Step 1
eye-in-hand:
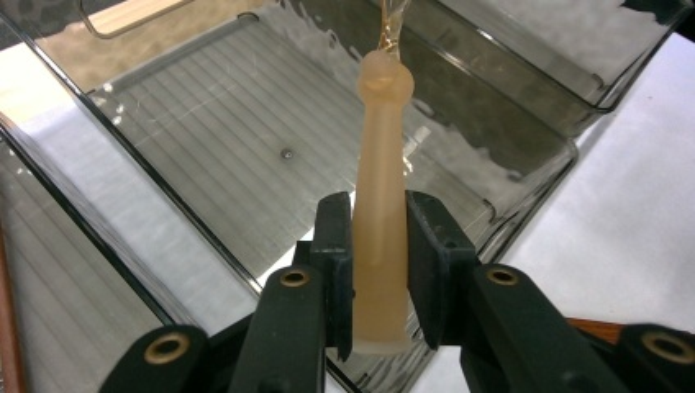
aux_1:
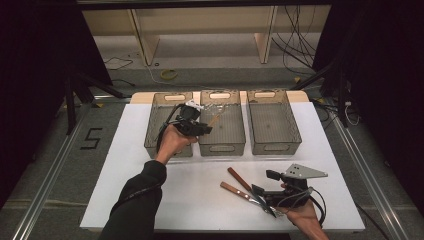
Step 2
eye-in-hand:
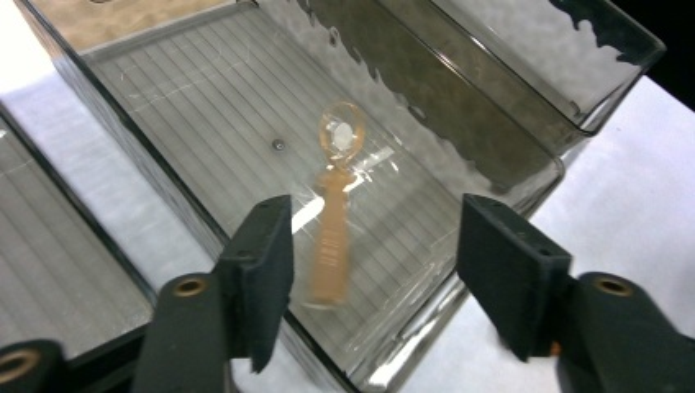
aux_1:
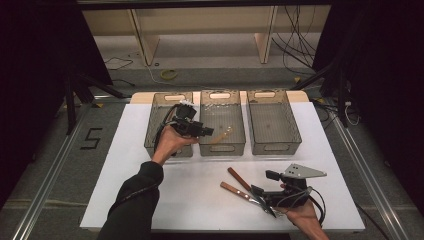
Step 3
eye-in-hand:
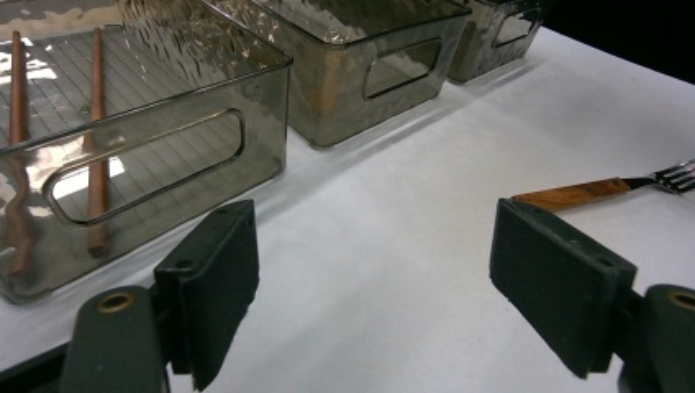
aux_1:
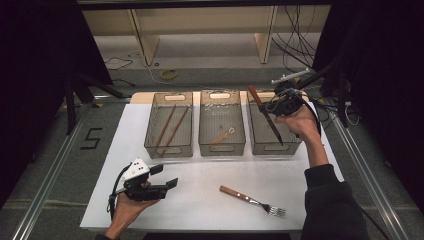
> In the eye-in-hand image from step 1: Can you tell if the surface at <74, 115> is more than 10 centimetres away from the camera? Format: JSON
{"estimate": true}
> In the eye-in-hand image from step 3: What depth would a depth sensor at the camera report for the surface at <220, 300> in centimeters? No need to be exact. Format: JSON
{"estimate_cm": 7}
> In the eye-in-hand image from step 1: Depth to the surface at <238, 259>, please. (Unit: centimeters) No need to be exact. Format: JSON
{"estimate_cm": 20}
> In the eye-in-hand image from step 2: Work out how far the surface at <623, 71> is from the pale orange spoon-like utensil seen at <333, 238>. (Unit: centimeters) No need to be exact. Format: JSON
{"estimate_cm": 28}
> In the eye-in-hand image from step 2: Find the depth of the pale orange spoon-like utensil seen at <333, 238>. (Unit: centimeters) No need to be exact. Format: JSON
{"estimate_cm": 21}
